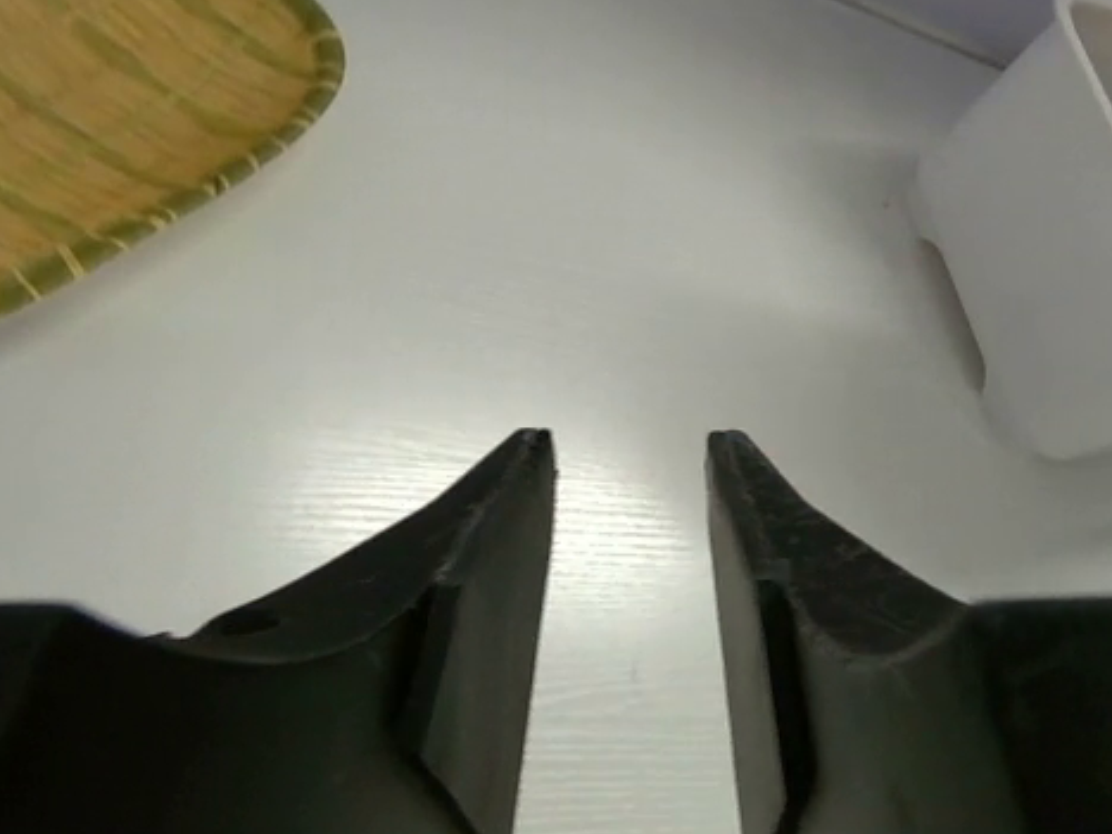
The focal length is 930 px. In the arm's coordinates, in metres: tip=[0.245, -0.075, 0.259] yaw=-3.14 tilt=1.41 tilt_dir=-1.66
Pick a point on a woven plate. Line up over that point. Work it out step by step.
Woven plate: pixel (110, 58)
Spot straight below the gripper: (318, 676)
Offset right in the picture ≈ -0.132 m
Offset up in the picture ≈ 0.245 m
Picture right, in the arm's axes = (cos(yaw), sin(yaw)) = (cos(-3.14), sin(-3.14)) = (-1.000, -0.002)
Picture up, in the arm's axes = (-sin(yaw), cos(yaw)) = (0.002, -1.000)
Move = offset right * picture right + offset up * picture up = -0.132 * (-1.000, -0.002) + 0.245 * (0.002, -1.000) = (0.132, -0.245) m
New position = tip + move = (0.245, -0.075) + (0.132, -0.245) = (0.377, -0.320) m
Distance to move = sqrt(0.132^2 + (-0.245)^2) = 0.278 m
Lined up to begin with (within 0.02 m)? 0.278 >= 0.02, so no
